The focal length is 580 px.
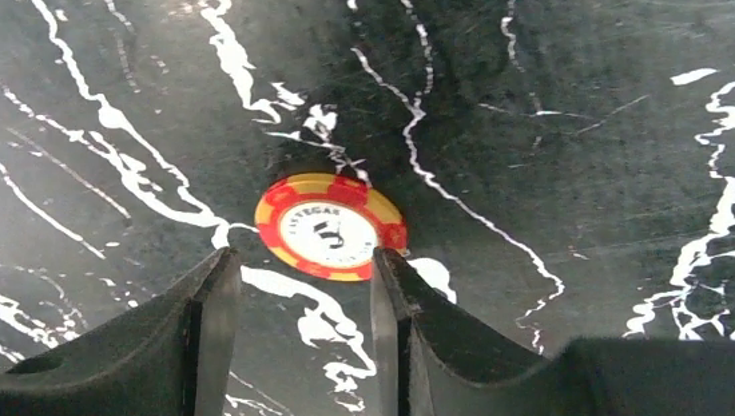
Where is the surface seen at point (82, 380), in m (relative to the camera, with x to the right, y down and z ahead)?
(-0.031, 0.018, 0.061)

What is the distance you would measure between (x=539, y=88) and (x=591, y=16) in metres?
0.017

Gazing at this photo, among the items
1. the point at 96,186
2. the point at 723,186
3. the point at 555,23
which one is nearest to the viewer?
the point at 555,23

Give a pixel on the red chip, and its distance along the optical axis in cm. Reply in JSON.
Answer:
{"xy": [329, 226], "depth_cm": 14.7}

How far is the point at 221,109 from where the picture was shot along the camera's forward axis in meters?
0.130

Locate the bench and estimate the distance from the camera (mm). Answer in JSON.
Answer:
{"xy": [594, 64], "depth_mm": 107}

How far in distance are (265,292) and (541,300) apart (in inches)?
3.29

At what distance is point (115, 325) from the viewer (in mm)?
90

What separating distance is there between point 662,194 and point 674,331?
0.180ft

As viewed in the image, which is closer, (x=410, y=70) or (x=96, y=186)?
(x=410, y=70)

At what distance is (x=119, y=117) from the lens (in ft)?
0.451

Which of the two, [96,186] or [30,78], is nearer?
[30,78]

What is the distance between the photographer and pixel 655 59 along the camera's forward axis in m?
0.104

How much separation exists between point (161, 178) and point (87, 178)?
0.024 meters

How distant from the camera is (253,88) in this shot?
0.124 m

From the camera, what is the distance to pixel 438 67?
0.112 m

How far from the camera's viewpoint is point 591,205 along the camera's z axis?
133mm

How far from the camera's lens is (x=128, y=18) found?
0.378ft

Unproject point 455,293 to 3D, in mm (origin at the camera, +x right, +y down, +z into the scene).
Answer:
(25, 24, 167)
